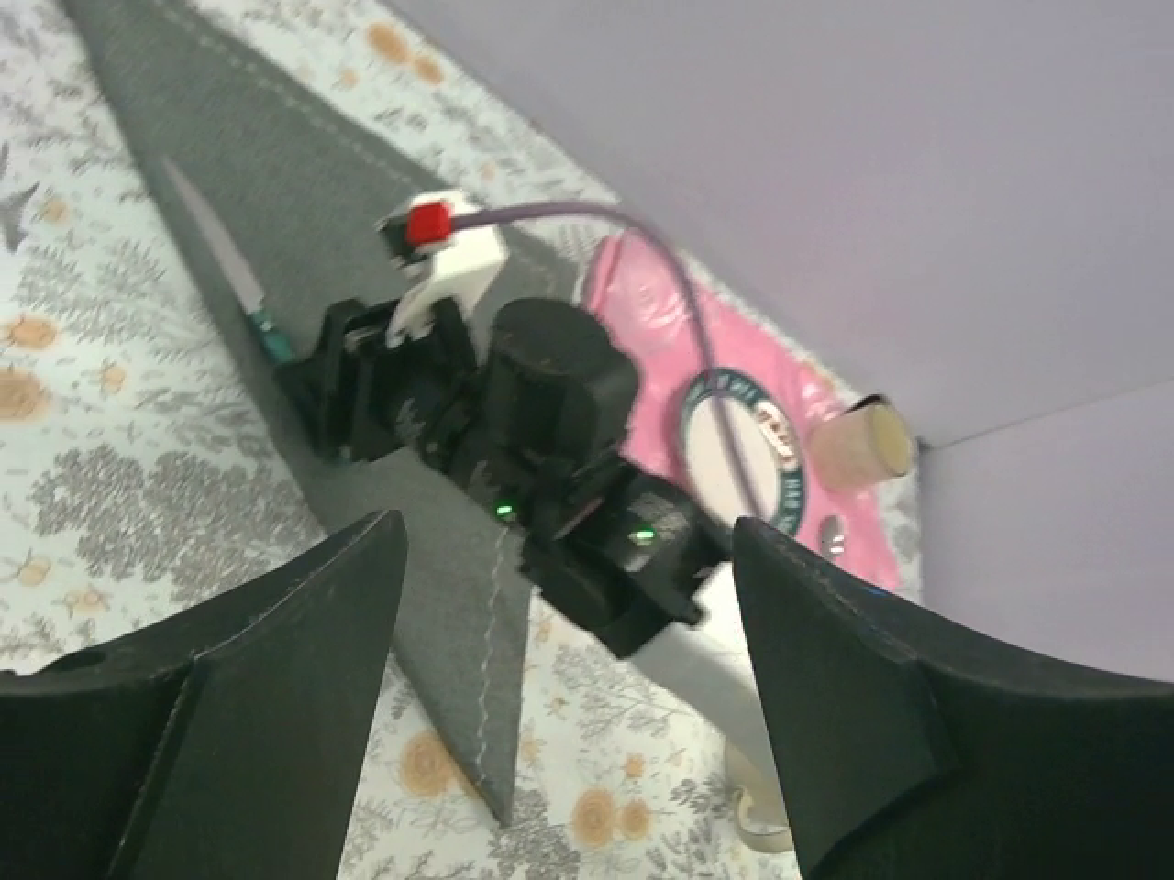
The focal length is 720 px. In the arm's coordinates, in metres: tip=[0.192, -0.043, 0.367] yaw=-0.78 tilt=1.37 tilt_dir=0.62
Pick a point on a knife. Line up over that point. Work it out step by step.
Knife: pixel (239, 274)
Going straight down, the gripper lands at: (159, 675)
Error right in the picture ≈ -0.011 m (measured in the arm's xy plane; from this camera angle, the point appears right of the landing spot)
Error up in the picture ≈ 0.259 m
Picture right, in the arm's axes = (cos(yaw), sin(yaw)) = (cos(-0.78), sin(-0.78)) = (0.711, -0.703)
Picture up, in the arm's axes = (-sin(yaw), cos(yaw)) = (0.703, 0.711)
Move = error right · picture right + error up · picture up = -0.011 · (0.711, -0.703) + 0.259 · (0.703, 0.711) = (0.174, 0.192) m
Target = tip + move = (0.192, -0.043) + (0.174, 0.192) = (0.366, 0.149) m
Distance to move = √(0.174² + 0.192²) = 0.259 m
Lined up before the move (within 0.02 m)? 0.259 ≥ 0.02, so no
